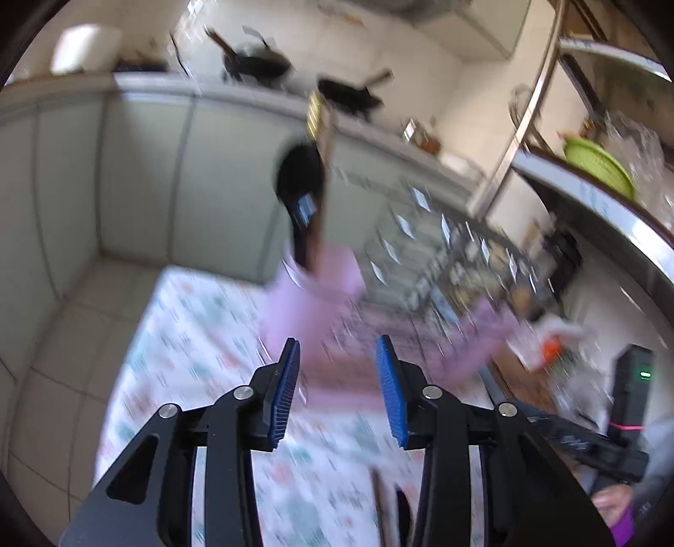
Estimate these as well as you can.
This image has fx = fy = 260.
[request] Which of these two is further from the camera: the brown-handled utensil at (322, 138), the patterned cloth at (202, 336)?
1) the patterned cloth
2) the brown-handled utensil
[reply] 1
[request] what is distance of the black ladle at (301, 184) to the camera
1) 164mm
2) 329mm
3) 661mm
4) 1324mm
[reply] 1
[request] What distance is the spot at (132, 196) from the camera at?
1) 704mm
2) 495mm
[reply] 1
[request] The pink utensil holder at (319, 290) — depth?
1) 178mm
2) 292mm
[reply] 1
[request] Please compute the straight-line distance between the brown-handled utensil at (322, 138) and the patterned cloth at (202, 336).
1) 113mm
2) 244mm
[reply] 2
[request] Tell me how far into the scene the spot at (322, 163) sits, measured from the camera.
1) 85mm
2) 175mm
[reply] 2
